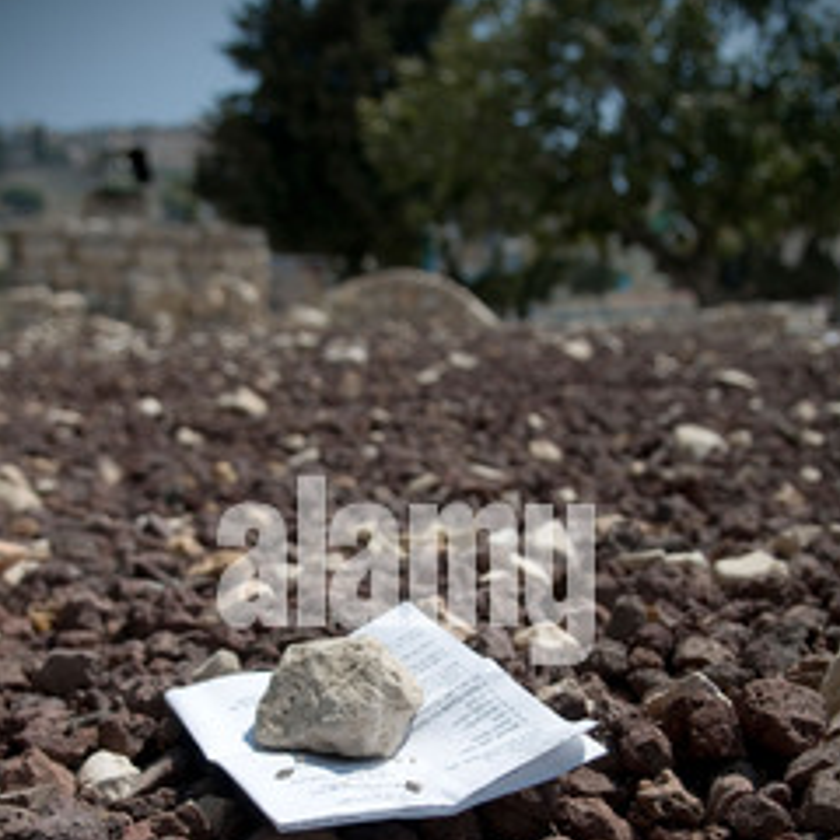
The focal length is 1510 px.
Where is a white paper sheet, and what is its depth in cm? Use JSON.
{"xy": [432, 757], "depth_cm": 55.1}
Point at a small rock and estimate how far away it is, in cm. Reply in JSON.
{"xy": [337, 701], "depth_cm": 55.2}
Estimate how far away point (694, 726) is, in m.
0.556
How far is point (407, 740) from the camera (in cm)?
56.5
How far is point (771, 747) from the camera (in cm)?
55.3
